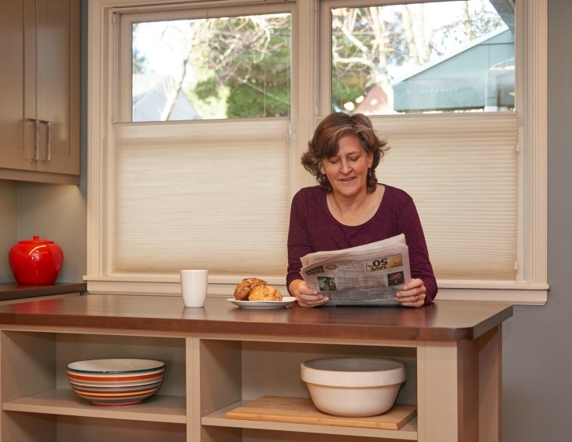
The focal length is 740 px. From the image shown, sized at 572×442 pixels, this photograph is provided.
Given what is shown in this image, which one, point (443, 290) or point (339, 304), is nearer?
point (339, 304)

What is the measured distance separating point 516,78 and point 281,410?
2221 mm

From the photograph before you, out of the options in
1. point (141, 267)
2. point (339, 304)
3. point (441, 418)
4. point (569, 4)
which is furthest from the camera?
point (141, 267)

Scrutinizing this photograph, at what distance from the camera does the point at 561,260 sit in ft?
10.7

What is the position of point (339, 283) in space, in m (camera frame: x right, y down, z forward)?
(0.15, 0.17, 2.04)

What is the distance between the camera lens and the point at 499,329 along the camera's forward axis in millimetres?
2057

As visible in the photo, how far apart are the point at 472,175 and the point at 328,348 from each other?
1738 mm

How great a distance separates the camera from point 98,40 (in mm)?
3924

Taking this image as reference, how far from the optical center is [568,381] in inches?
129

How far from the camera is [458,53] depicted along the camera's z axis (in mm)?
3514

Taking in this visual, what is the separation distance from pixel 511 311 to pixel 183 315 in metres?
0.92

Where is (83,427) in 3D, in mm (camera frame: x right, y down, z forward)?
(-600, 612, 2197)

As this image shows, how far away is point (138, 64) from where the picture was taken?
4023 millimetres

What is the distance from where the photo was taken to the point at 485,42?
3.48m

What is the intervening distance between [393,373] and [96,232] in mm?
2565

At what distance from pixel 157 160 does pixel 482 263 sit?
1730 mm

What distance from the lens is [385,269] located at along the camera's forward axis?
6.48ft

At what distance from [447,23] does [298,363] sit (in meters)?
2.17

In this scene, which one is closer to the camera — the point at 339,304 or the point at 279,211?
the point at 339,304

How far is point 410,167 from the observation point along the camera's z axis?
3.52 metres

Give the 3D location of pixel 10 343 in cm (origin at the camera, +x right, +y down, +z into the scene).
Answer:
(-76, 34, 206)

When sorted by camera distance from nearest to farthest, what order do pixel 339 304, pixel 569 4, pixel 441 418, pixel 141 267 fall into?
1. pixel 441 418
2. pixel 339 304
3. pixel 569 4
4. pixel 141 267
